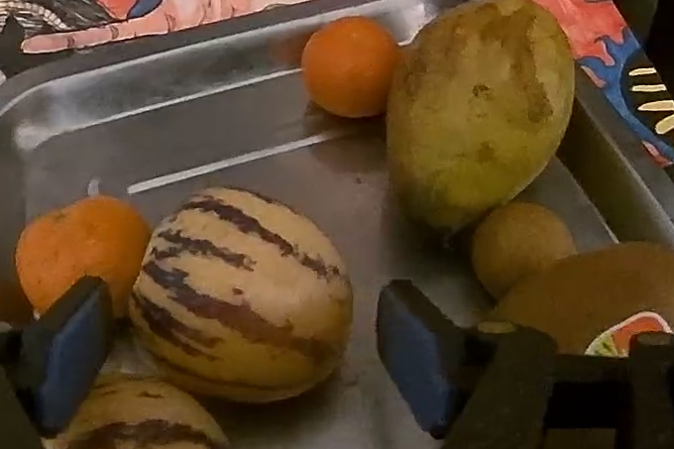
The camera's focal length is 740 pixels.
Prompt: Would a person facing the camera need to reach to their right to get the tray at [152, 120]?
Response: yes

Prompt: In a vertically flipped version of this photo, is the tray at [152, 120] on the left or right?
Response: left

